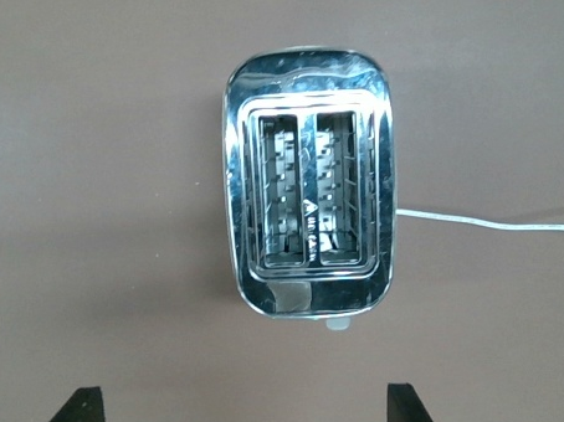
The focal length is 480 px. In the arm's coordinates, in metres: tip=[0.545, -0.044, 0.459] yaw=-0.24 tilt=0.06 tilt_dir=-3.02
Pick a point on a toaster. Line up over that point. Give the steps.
Toaster: pixel (312, 197)
Going straight down, the gripper lands at: (281, 234)
Error right in the image ≈ 0.030 m
Error up in the image ≈ 0.039 m
Image right, in the arm's axes = (cos(yaw), sin(yaw)) = (cos(-0.24), sin(-0.24)) = (0.971, -0.238)
Image up, in the arm's axes = (-sin(yaw), cos(yaw)) = (0.238, 0.971)
Move = error right * image right + error up * image up = 0.030 * (0.971, -0.238) + 0.039 * (0.238, 0.971) = (0.038, 0.031) m
Target = tip + move = (0.545, -0.044) + (0.038, 0.031) = (0.583, -0.013) m
Distance to move = sqrt(0.038^2 + 0.031^2) = 0.049 m
Already lined up (within 0.02 m)? 0.049 >= 0.02, so no
